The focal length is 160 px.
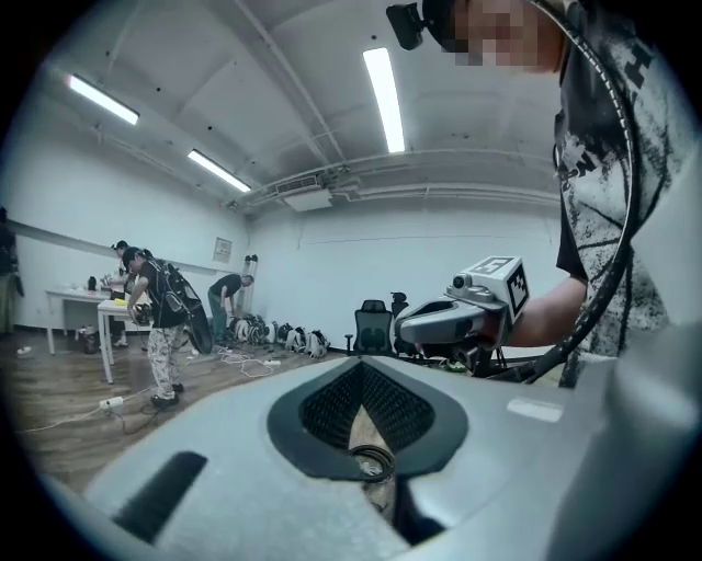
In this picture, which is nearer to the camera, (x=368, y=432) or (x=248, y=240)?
(x=368, y=432)

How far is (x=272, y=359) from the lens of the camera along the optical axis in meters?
2.427

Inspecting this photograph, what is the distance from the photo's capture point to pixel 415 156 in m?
2.294

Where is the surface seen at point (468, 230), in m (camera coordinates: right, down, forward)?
(2.034, -0.865, 2.566)

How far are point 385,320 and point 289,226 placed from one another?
125.43 inches

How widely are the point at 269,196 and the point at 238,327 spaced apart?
2946mm

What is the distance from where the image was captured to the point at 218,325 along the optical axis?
8.843 ft

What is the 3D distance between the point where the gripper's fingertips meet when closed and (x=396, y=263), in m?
2.912

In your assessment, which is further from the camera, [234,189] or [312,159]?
[234,189]

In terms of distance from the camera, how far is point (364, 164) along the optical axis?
252.7 centimetres

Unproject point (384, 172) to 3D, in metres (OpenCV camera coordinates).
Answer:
(0.535, -1.946, 2.699)

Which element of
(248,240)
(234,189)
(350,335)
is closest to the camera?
(350,335)

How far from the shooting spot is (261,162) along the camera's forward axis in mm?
2631

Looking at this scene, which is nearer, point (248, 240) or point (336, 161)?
point (336, 161)

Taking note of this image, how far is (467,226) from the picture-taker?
2.580m

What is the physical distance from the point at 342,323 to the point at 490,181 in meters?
3.747

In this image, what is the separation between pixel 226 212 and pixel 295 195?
2.285 m

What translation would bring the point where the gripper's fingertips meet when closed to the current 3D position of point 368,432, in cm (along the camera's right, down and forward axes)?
(9.7, 120.1, 95.1)

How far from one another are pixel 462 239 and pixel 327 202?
104.49 inches

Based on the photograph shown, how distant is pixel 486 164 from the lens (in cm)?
210.6

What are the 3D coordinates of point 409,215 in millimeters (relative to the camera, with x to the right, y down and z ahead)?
(1033, -1207, 2943)

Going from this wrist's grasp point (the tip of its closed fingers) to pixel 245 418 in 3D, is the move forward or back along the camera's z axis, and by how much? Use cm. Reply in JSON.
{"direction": "back", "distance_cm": 7.2}

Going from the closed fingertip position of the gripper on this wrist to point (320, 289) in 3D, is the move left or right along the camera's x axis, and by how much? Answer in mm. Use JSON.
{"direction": "left", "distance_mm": 700}

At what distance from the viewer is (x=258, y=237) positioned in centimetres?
415.7

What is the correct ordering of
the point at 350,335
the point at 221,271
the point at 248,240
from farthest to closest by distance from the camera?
the point at 248,240
the point at 221,271
the point at 350,335

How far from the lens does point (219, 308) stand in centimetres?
274.8

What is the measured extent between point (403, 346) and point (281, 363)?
6.206 ft
